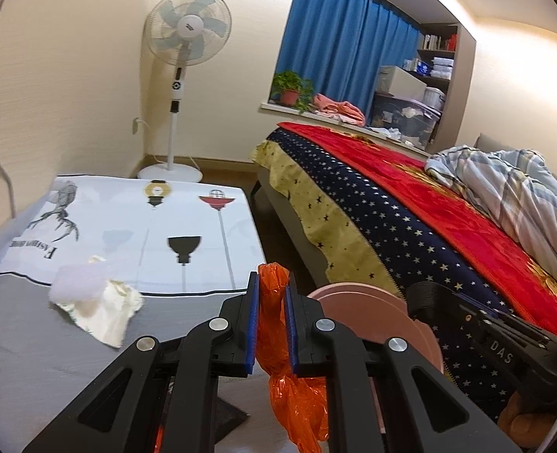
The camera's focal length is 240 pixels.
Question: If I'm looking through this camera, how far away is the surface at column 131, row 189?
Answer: 43.7 cm.

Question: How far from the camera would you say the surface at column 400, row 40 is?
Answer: 183.9 cm.

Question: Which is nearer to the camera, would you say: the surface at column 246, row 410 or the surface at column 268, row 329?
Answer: The surface at column 268, row 329.

